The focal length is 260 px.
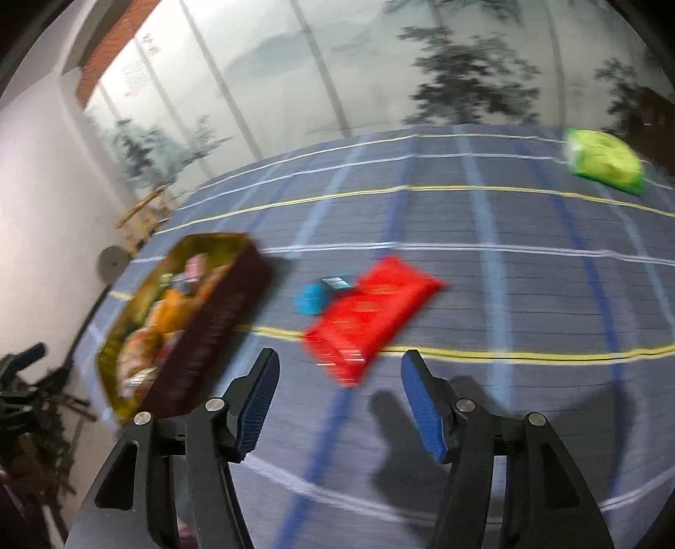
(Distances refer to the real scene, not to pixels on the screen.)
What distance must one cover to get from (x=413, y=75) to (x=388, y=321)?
0.992 m

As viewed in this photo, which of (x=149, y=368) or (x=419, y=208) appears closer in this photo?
(x=149, y=368)

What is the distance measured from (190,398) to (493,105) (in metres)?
1.180

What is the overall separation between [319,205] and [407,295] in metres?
0.216

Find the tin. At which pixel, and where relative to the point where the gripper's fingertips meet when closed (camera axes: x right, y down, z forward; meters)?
(198, 329), offset (-0.121, 0.000, 0.069)

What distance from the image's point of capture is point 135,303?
0.277 m

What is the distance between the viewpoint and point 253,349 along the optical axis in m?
0.218

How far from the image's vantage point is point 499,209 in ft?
0.769

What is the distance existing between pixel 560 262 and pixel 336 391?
220 mm

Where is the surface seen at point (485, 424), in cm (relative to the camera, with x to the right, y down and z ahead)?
(4.5, 4.2, 6.2)

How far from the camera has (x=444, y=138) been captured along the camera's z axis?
0.395 metres

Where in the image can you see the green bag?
(603, 162)

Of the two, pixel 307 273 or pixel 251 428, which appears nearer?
pixel 251 428

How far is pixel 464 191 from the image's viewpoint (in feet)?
0.895

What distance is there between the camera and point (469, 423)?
0.210ft

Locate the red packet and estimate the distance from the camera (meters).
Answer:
(371, 314), 0.187 meters

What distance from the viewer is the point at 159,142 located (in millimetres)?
1243

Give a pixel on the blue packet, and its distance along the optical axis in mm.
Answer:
(310, 297), 205 mm

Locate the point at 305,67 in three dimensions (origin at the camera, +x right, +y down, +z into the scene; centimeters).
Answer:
(-13.6, -89.6, 78.0)

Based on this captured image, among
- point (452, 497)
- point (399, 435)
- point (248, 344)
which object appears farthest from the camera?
point (248, 344)

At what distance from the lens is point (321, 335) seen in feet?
0.635
